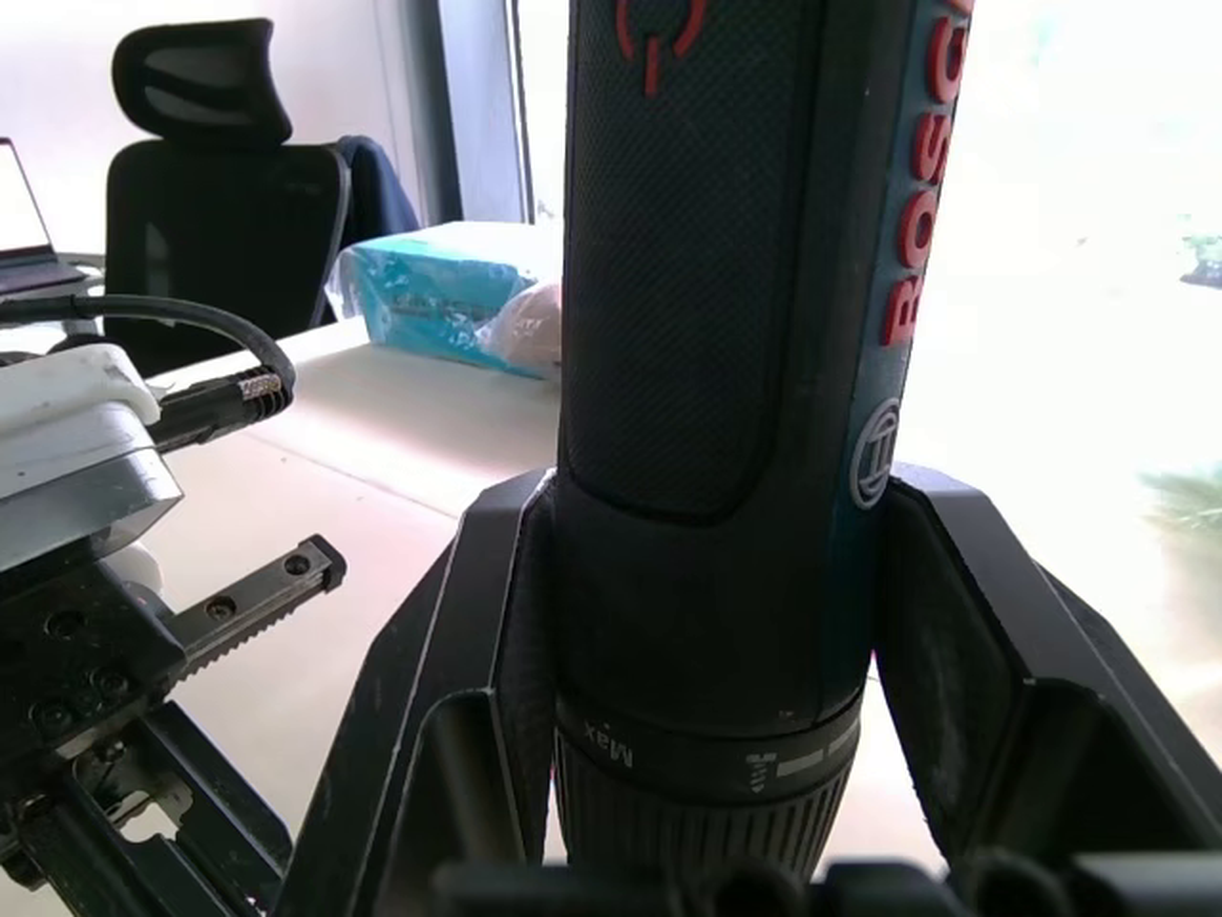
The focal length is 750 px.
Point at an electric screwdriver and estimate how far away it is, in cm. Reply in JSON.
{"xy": [757, 142], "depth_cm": 5.9}
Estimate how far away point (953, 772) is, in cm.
6.7
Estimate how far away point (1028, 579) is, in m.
0.07
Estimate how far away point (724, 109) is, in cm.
5.9
